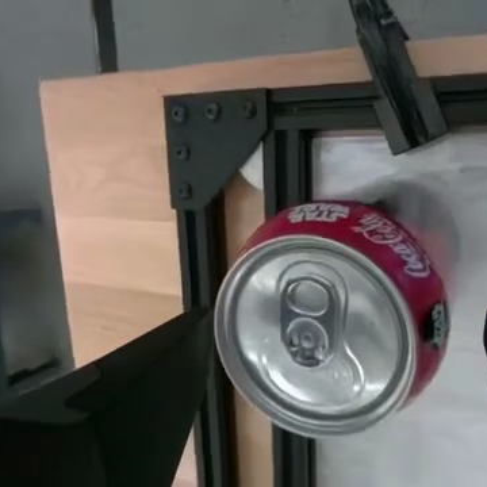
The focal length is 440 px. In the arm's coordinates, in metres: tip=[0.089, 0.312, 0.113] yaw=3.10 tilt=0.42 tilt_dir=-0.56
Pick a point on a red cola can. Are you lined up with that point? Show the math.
Red cola can: at (333, 318)
Where the gripper would land: (377, 288)
Offset right in the picture ≈ -0.015 m
Offset up in the picture ≈ -0.013 m
Picture right, in the arm's axes = (cos(yaw), sin(yaw)) = (cos(3.10), sin(3.10)) = (-0.999, 0.042)
Picture up, in the arm's axes = (-sin(yaw), cos(yaw)) = (-0.042, -0.999)
Move = offset right × picture right + offset up × picture up = -0.015 × (-0.999, 0.042) + (-0.013) × (-0.042, -0.999) = (0.016, 0.012) m
Target = tip + move = (0.089, 0.312) + (0.016, 0.012) = (0.105, 0.324) m
Distance to move = √(0.016² + 0.012²) = 0.02000 m
Lined up (within 0.02 m)? 0.02000 ≥ 0.02, so no
